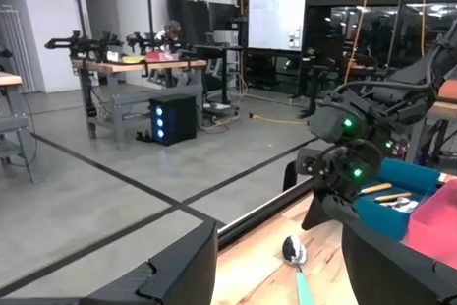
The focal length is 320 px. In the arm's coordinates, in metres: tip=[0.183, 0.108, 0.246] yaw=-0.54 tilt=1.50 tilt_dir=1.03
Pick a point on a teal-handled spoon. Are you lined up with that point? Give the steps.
Teal-handled spoon: at (294, 251)
Going straight down, the gripper lands: below the picture
Offset right in the picture ~ 0.070 m
Offset up in the picture ~ 0.323 m
Picture right, in the arm's axes = (cos(yaw), sin(yaw)) = (cos(-0.54), sin(-0.54)) = (0.858, -0.514)
Picture up, in the arm's axes = (-sin(yaw), cos(yaw)) = (0.514, 0.858)
Move = offset right * picture right + offset up * picture up = 0.070 * (0.858, -0.514) + 0.323 * (0.514, 0.858) = (0.226, 0.241) m
New position = tip + move = (0.183, 0.108) + (0.226, 0.241) = (0.409, 0.349) m
Length of the move = sqrt(0.226**2 + 0.241**2) = 0.330 m
Lined up (within 0.02 m)? 0.330 >= 0.02, so no
